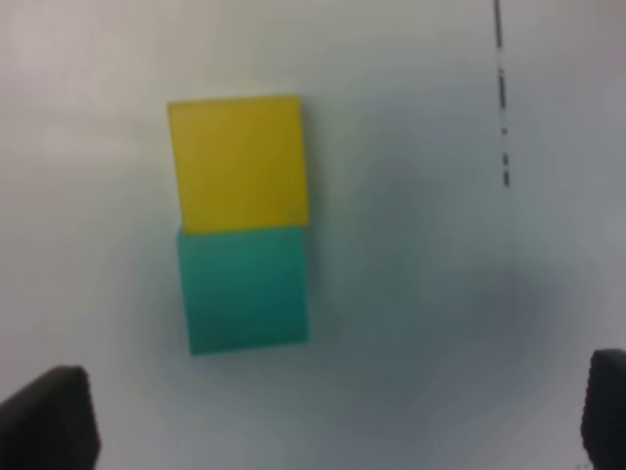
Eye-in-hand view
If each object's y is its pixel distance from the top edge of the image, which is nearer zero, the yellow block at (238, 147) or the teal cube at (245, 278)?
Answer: the yellow block
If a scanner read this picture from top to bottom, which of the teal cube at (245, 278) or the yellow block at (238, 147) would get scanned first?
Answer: the yellow block
